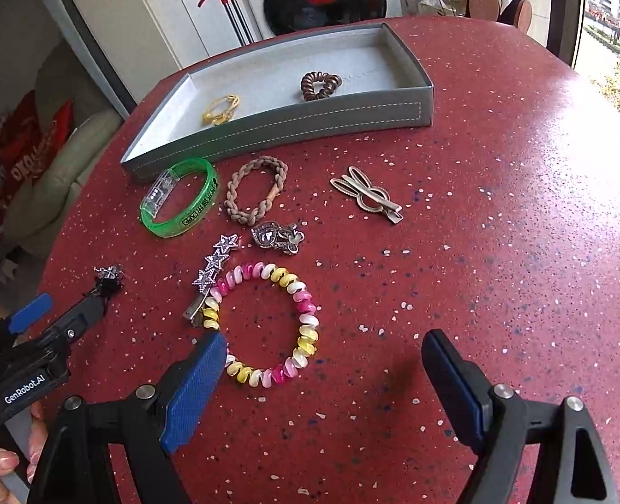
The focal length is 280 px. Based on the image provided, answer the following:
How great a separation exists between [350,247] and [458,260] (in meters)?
0.060

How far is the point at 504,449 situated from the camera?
0.043m

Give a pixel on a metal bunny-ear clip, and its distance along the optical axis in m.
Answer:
(367, 195), 0.168 m

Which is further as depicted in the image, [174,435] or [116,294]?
[116,294]

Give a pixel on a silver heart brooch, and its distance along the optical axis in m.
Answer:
[277, 237], 0.168 m

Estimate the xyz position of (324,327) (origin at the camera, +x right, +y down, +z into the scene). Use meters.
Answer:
(0.007, 0.037, 0.138)

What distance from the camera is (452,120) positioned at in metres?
0.191

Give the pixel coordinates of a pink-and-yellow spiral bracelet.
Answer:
(266,319)

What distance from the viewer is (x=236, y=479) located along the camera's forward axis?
0.106 metres

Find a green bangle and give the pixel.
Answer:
[181, 201]

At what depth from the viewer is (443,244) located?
0.468 feet

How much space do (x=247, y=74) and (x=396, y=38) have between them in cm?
20.1

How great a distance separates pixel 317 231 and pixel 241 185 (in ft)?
0.258

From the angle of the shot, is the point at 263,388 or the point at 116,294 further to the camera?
the point at 116,294

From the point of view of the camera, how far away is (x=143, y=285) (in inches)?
7.32

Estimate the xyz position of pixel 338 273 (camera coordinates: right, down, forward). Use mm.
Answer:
(15, 12, 151)

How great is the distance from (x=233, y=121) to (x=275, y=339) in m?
0.159

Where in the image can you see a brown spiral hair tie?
[320, 84]

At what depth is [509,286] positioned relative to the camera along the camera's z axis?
12.0 centimetres

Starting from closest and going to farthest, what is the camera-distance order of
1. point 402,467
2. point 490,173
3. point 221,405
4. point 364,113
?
point 402,467 < point 221,405 < point 490,173 < point 364,113

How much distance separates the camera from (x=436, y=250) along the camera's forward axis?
142mm

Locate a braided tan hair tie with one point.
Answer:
[257, 190]

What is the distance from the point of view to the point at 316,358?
131 mm
